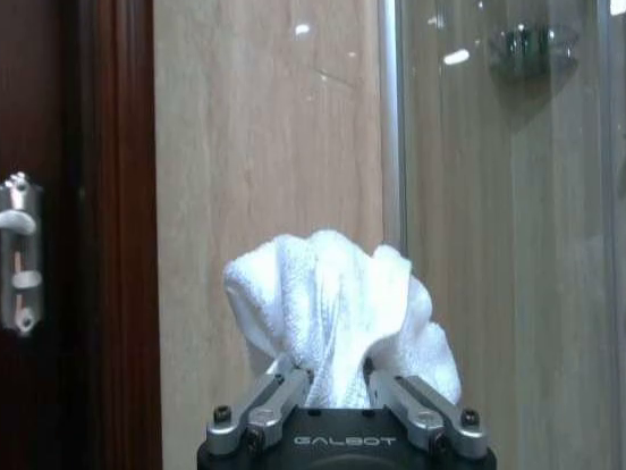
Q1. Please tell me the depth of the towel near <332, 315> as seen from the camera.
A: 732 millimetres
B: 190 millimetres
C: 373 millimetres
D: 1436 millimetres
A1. B

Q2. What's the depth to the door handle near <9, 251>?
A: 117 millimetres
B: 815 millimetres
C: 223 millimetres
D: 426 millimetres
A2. D

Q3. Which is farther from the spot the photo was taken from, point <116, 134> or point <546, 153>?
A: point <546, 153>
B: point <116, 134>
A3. A

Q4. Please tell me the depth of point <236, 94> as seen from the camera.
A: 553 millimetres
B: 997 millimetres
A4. A

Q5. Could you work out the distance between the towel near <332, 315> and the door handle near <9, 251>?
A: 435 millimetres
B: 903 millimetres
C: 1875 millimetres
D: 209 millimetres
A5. A

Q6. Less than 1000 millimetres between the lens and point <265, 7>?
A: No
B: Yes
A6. B

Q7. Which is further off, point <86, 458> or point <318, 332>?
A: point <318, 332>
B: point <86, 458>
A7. B

